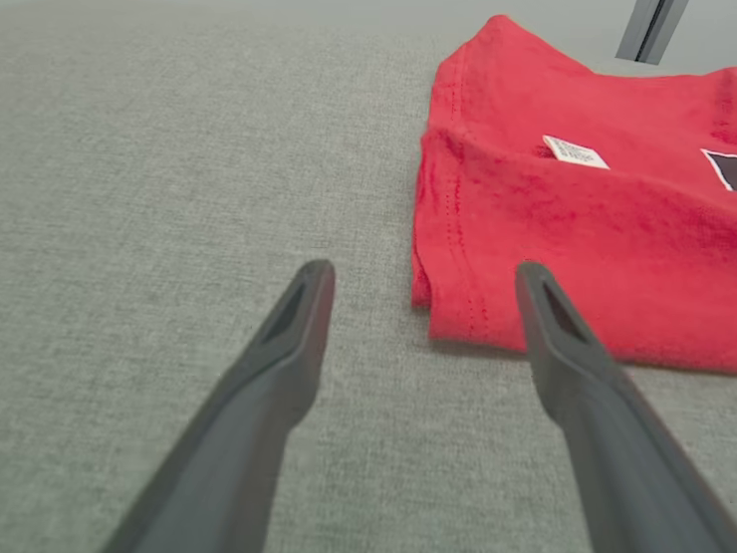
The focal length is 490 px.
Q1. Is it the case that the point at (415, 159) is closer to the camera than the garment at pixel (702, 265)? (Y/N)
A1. N

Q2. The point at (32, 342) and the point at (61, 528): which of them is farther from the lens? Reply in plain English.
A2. I think the point at (32, 342).

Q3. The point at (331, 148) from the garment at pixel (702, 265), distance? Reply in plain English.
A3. I get 16.3 cm.

